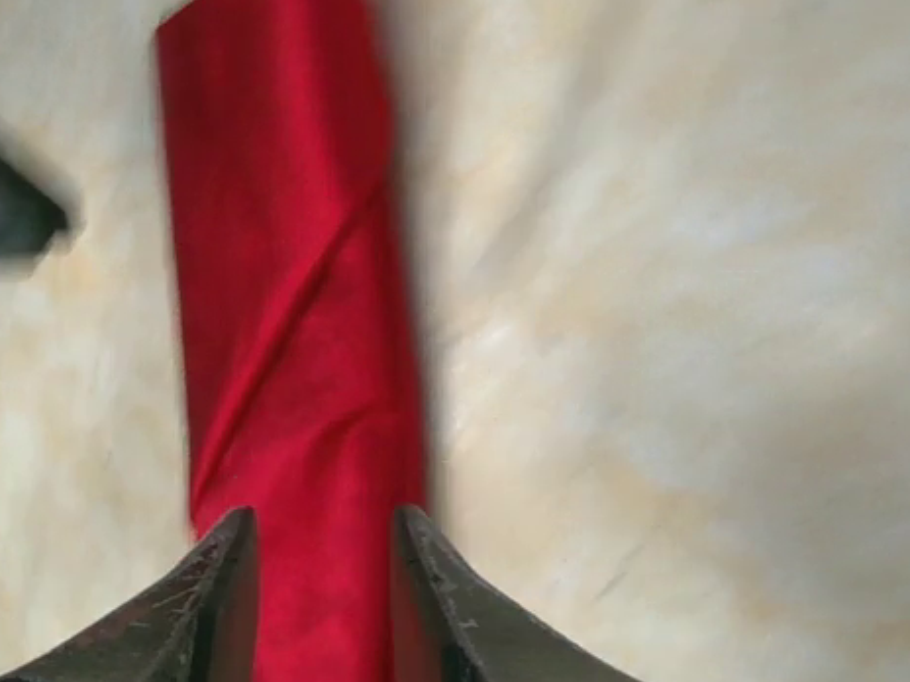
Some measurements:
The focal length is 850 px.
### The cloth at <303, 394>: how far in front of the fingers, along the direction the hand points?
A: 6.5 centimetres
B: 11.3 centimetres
A

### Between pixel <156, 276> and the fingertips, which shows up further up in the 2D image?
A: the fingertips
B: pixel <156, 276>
B

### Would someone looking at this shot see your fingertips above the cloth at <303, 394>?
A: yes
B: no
B

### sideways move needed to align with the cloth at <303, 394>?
left: 0.8 centimetres

